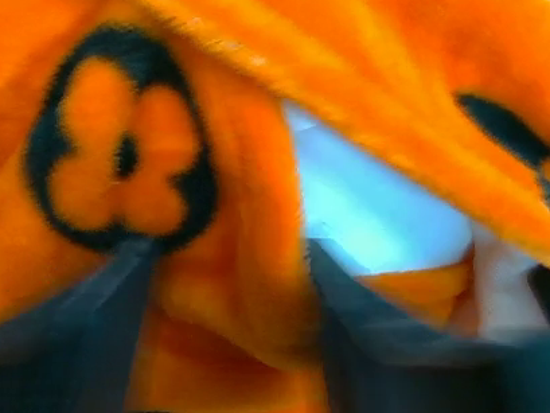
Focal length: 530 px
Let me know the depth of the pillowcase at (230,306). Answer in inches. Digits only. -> 5.1
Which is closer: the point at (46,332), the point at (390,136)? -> point at (46,332)
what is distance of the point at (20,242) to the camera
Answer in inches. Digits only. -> 5.1
